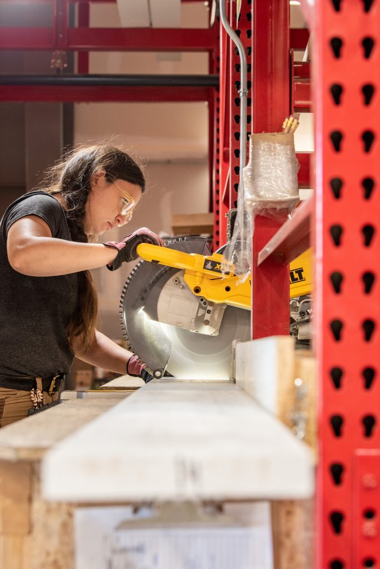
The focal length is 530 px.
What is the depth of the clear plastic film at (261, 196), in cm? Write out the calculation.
Edges: (273, 132), (242, 278)
Real size ~ 37.4 cm
Size in the image = sqrt((273 - 242)**2 + (278 - 132)**2) = 149 px
Depth = focal length * real size / size in the image = 530 * 37.4 / 149 = 133.0 cm
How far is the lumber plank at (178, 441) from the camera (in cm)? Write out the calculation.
Edges: (43, 459), (312, 456)
Real size ~ 30.0 cm
Size in the image = sqrt((312 - 43)**2 + (459 - 456)**2) = 269 px
Depth = focal length * real size / size in the image = 530 * 30.0 / 269 = 59.1 cm
